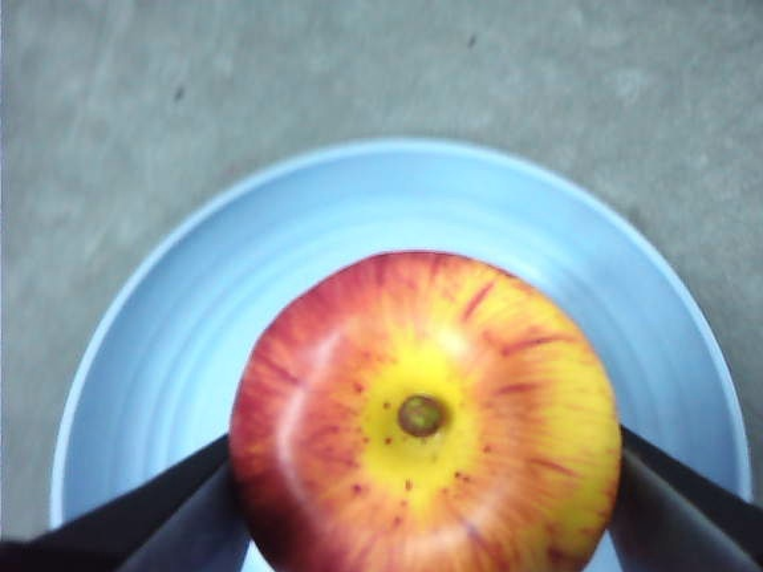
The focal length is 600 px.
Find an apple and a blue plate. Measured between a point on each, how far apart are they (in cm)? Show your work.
Apple: at (426, 441), depth ≈ 9.5 cm
Blue plate: at (166, 355), depth ≈ 21.1 cm
Difference across the image ≈ 9.3 cm
Depth difference = 21.1 - 9.5 = 11.6 cm
Total distance = sqrt(difference across the image^2 + depth difference^2) = sqrt(9.3^2 + 11.6^2) = 14.9 cm
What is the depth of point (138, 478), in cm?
19.8
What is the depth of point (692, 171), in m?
0.227
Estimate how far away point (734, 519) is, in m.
0.089
